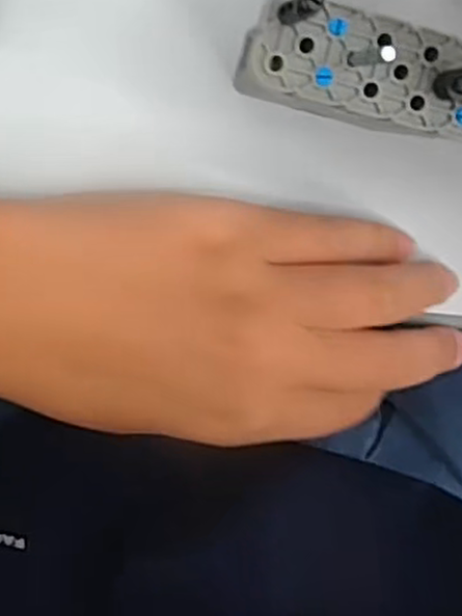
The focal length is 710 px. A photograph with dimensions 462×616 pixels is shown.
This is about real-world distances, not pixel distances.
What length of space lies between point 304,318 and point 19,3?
13.0 centimetres

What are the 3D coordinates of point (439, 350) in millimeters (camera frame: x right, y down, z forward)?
(66, 12, 243)

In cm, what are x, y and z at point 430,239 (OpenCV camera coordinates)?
(7.0, -2.6, 25.9)

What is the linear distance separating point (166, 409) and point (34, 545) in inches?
3.05

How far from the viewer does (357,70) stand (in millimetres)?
174

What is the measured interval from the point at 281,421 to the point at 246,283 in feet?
0.144

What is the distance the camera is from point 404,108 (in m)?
0.179

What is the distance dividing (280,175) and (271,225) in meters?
0.032

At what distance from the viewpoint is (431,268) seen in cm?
23.9

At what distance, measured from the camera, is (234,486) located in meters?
0.286

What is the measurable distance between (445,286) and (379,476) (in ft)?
0.292

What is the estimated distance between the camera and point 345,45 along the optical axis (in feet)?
0.563

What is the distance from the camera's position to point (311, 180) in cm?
24.1

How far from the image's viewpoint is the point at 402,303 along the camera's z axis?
0.219 m

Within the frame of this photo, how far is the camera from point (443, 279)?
247 millimetres

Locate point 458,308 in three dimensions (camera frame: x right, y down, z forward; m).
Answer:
(0.080, -0.002, 0.268)

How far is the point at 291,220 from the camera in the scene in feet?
0.707

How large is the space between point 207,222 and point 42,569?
12.2cm
